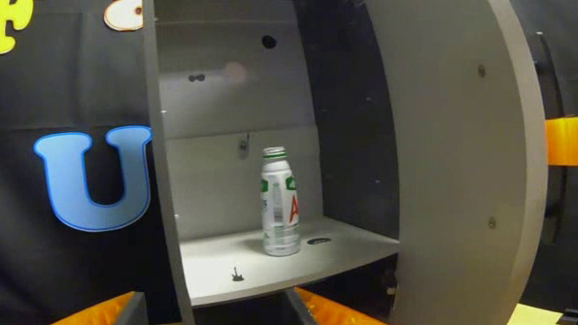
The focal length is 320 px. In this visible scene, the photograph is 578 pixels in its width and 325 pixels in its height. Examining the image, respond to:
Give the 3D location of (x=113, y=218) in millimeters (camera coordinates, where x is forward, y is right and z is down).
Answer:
(762, -486, 190)

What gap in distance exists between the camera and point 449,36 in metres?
0.358

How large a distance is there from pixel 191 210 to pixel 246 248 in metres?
0.176

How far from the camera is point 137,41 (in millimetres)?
793

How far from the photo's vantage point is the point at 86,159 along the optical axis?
0.721m

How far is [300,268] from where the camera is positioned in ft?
1.670

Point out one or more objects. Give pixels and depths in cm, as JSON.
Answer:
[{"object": "cabinet shelf", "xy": [272, 261], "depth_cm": 54.8}, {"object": "bottle", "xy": [280, 214], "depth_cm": 54.8}]

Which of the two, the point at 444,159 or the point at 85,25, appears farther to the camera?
the point at 85,25

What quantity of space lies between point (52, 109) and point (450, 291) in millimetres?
1018

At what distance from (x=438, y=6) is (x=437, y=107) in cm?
16.5

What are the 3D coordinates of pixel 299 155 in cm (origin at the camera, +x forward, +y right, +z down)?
(79.0, 2.8, -1.9)

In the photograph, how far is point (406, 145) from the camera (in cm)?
50.1

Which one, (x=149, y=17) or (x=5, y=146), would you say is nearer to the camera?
(x=149, y=17)

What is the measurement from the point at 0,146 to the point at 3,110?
0.117 m

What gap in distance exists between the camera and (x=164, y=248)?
83.7cm

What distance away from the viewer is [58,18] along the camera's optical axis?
64.3cm

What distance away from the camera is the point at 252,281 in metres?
0.466

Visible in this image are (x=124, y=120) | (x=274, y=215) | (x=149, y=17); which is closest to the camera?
(x=149, y=17)
